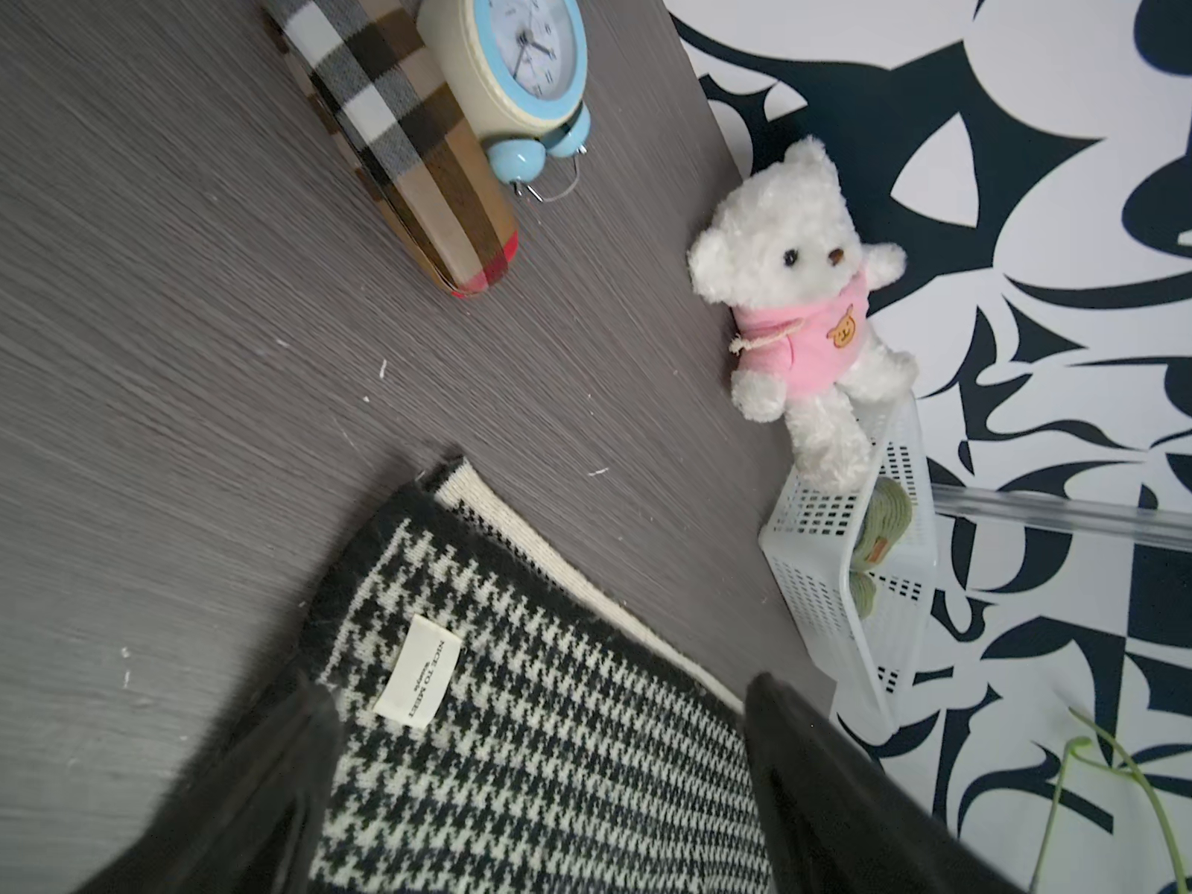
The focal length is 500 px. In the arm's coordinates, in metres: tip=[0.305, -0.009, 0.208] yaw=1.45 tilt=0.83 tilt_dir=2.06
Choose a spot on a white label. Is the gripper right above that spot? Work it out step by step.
White label: pixel (418, 671)
Spot straight below the gripper: (264, 536)
Gap right in the picture: about 0.077 m
Gap up in the picture: about -0.084 m
Picture right, in the arm's axes = (cos(yaw), sin(yaw)) = (cos(1.45), sin(1.45)) = (0.121, 0.993)
Picture up, in the arm's axes = (-sin(yaw), cos(yaw)) = (-0.993, 0.121)
Move = gap right * picture right + gap up * picture up = 0.077 * (0.121, 0.993) + (-0.084) * (-0.993, 0.121) = (0.093, 0.066) m
Target = tip + move = (0.305, -0.009) + (0.093, 0.066) = (0.398, 0.057) m
Distance to move = sqrt(0.093^2 + 0.066^2) = 0.114 m
Lined up (within 0.02 m)? 0.114 >= 0.02, so no
